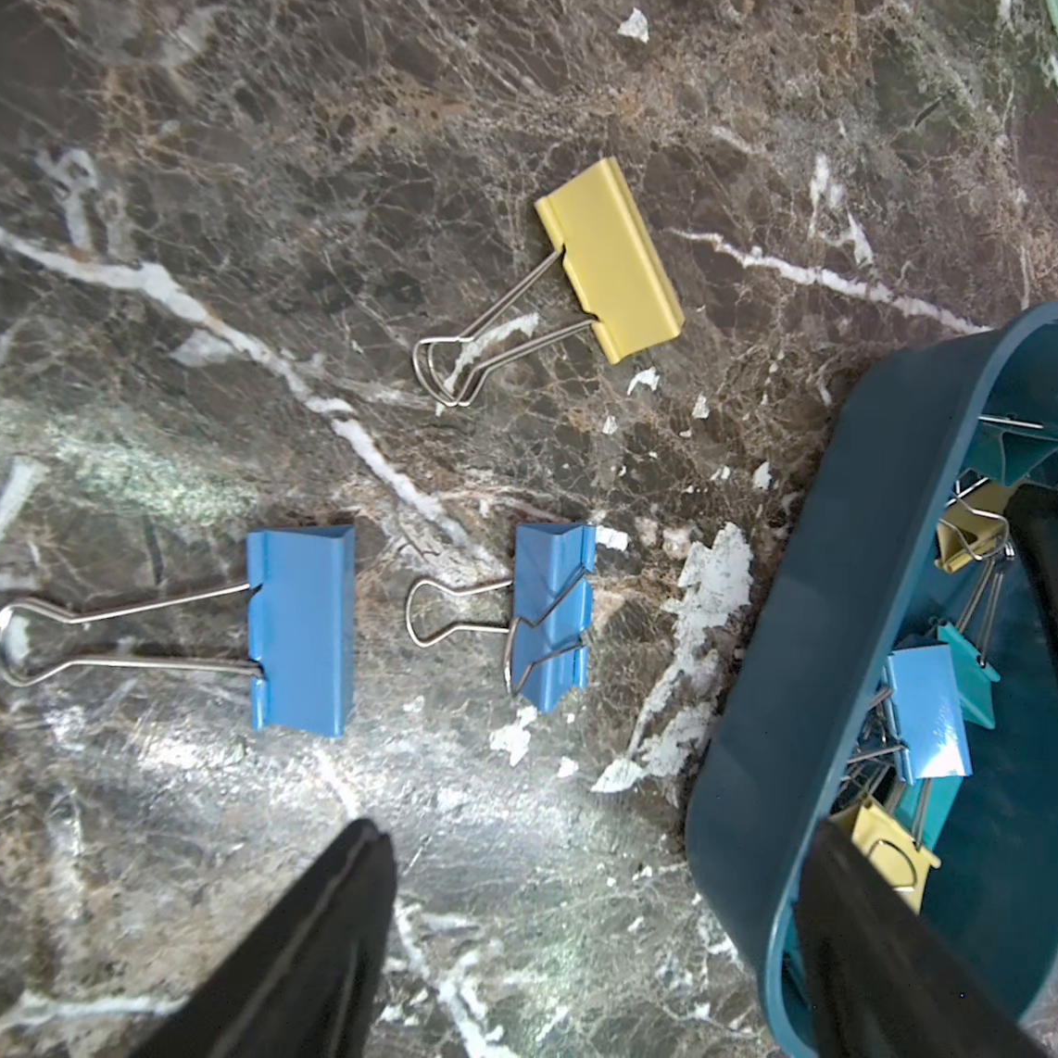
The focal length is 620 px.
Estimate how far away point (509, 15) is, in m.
0.178
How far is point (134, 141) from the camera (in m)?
0.147
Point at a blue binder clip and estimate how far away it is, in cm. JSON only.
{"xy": [300, 561], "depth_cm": 16.1}
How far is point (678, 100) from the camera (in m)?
0.203
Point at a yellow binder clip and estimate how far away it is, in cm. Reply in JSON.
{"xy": [590, 218], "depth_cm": 18.1}
